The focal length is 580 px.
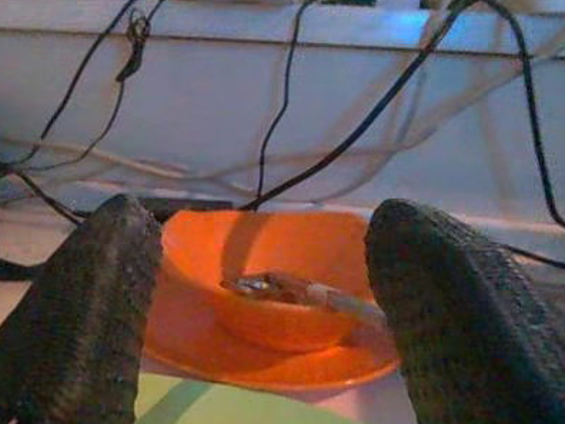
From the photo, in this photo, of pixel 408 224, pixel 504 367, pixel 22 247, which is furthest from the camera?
pixel 22 247

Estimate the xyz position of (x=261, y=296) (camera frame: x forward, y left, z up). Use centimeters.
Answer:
(40.7, 1.6, -5.9)

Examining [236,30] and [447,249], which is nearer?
[447,249]

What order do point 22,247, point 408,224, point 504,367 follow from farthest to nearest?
point 22,247
point 408,224
point 504,367

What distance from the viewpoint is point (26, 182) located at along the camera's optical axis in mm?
576

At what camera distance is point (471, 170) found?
57.2 centimetres

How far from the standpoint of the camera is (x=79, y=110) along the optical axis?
587 millimetres

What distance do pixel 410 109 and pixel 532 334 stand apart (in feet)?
1.670

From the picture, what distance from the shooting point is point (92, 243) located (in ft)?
0.263

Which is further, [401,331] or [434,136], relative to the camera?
[434,136]

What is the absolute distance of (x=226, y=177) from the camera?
0.585 metres

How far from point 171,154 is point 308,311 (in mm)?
312

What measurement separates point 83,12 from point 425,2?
0.338 metres

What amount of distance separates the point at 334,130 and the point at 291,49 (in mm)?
89

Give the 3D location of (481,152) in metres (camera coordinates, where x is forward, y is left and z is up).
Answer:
(0.564, -0.187, 0.057)

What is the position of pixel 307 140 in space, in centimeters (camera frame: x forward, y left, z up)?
(56.9, -2.3, 6.9)

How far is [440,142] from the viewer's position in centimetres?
56.5

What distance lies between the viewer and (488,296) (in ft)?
0.241

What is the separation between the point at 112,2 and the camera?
54.4 cm

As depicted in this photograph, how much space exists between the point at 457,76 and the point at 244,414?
1.232 feet

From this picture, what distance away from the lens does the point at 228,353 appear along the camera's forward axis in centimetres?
35.9

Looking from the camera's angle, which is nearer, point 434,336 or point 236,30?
point 434,336

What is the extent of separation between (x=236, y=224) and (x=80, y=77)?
253mm
